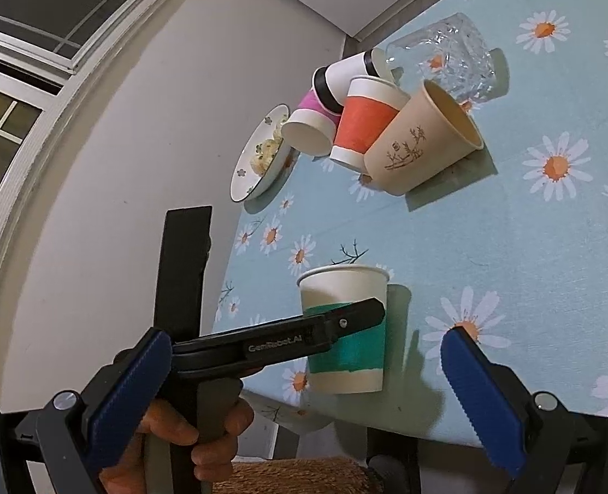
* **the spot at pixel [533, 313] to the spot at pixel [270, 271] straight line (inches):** 14.2
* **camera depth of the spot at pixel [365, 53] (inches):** 13.6
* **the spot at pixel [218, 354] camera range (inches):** 6.4
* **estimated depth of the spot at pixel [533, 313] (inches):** 6.5
